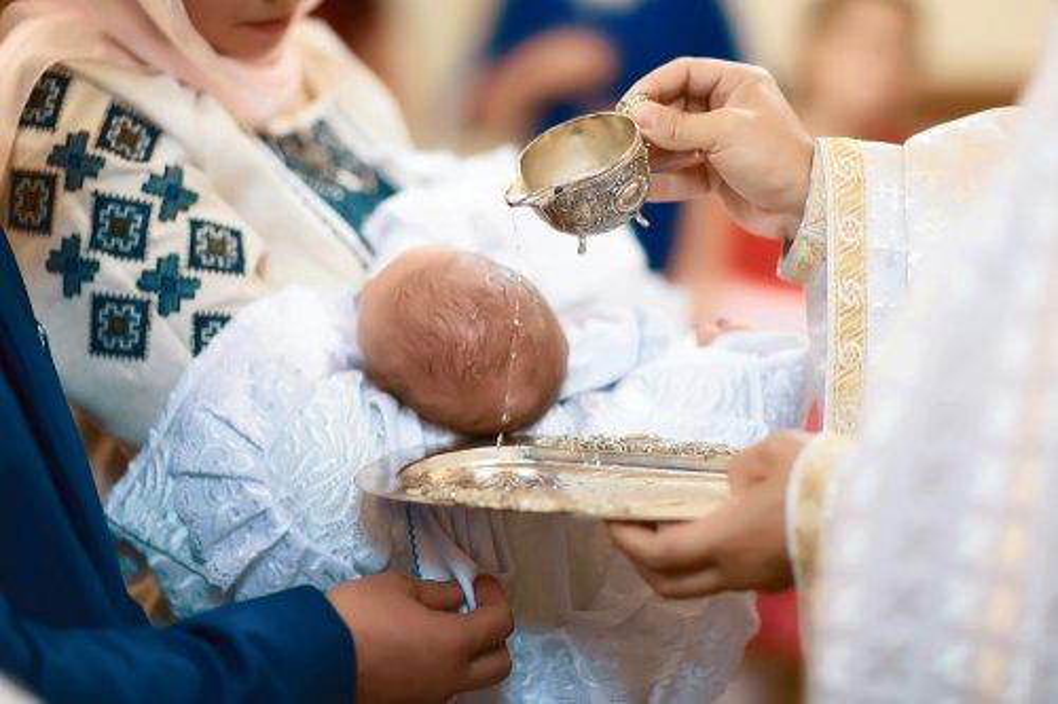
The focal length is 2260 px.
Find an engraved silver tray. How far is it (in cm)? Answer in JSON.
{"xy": [559, 476], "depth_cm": 133.6}
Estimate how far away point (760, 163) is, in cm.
143.6
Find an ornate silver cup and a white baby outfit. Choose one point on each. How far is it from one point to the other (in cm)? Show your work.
Ornate silver cup: at (585, 176), depth ≈ 133.6 cm
White baby outfit: at (331, 421), depth ≈ 140.2 cm
Gap in the image plane ≈ 21.4 cm
Depth gap = 140.2 - 133.6 = 6.6 cm
Straight-line distance = √(gap in the image plane² + depth gap²) = √(21.4² + 6.6²) = 22.4 cm
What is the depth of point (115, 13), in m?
1.573
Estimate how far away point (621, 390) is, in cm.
152.0
